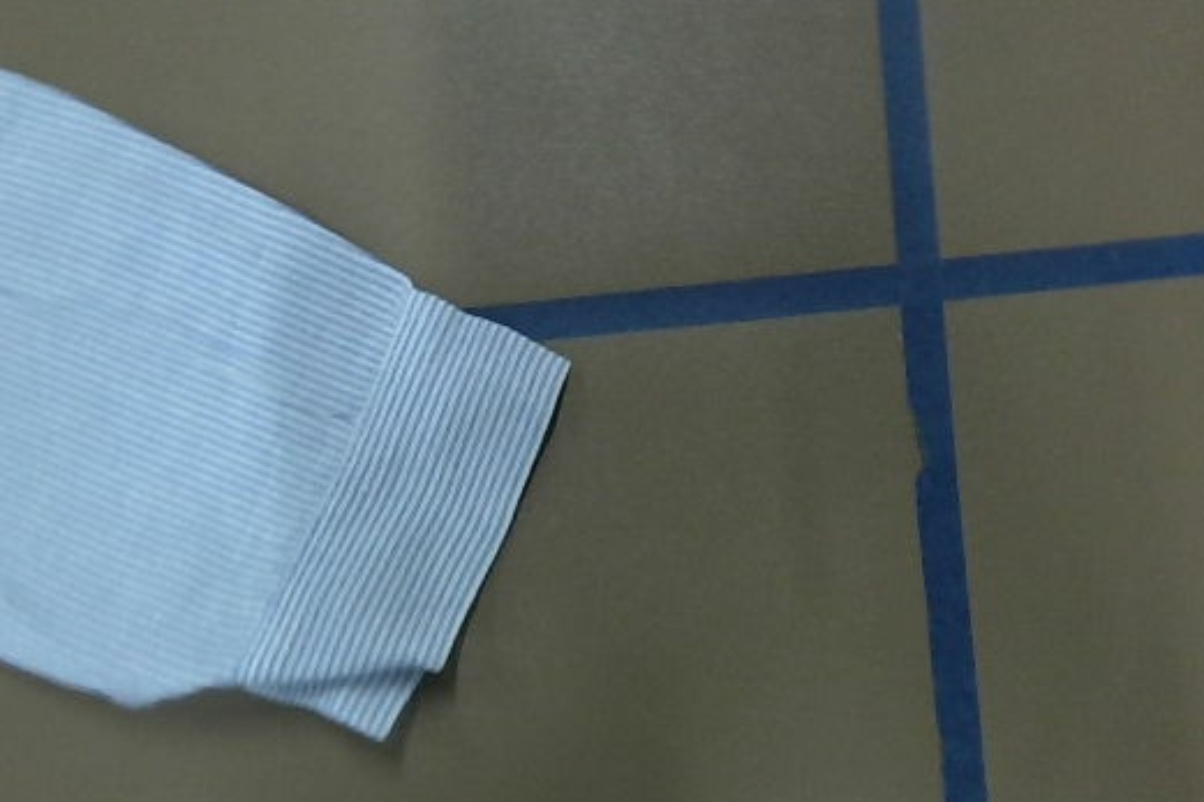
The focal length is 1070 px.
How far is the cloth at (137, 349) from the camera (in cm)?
27.1
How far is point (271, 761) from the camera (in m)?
0.268
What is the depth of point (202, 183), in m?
0.273
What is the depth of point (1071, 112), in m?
0.253
